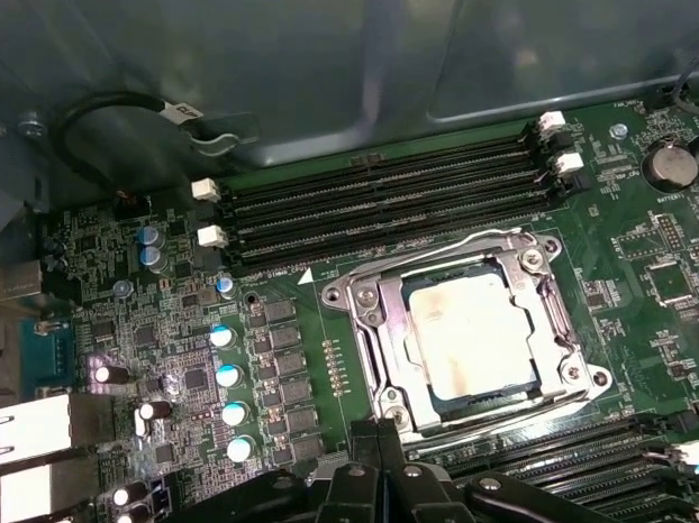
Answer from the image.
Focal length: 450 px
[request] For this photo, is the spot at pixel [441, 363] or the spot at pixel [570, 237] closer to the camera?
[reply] the spot at pixel [441, 363]
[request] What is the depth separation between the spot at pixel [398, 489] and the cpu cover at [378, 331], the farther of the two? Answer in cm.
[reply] 7.0 cm
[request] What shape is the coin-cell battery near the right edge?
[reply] It is round, like a flat disc.
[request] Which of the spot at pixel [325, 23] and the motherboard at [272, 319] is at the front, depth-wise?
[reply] the spot at pixel [325, 23]
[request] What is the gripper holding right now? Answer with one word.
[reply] Nothing
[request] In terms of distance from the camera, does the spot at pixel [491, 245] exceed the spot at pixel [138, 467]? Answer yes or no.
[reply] yes
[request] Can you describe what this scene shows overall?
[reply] This is a view inside a metal computer case with a green circuit board mounted in it. A processor sits in a silvery metal socket frame, with long black memory slots above and below it. Black gripper fingers reach in from the bottom edge, and small electronic components cover the left side of the board.
